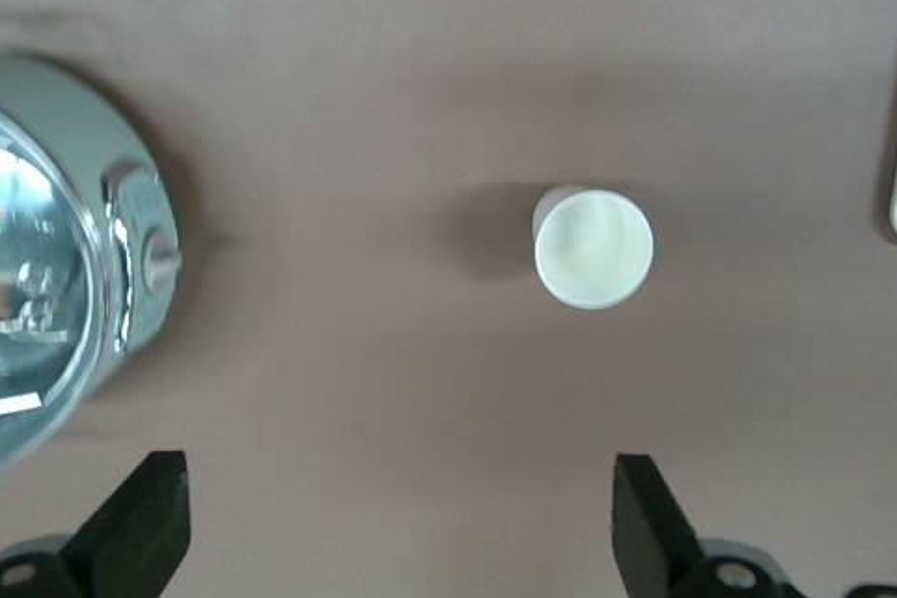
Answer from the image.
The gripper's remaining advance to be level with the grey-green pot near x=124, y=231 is 25.7 cm.
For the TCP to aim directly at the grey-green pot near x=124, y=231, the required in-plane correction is 17.7 cm left and 3.3 cm up.
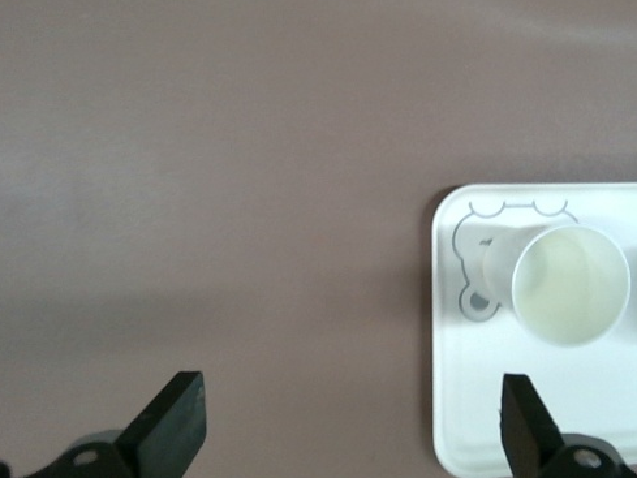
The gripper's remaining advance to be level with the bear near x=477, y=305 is 21.5 cm.
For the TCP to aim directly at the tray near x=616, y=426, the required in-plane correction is 19.6 cm right and 13.1 cm down.
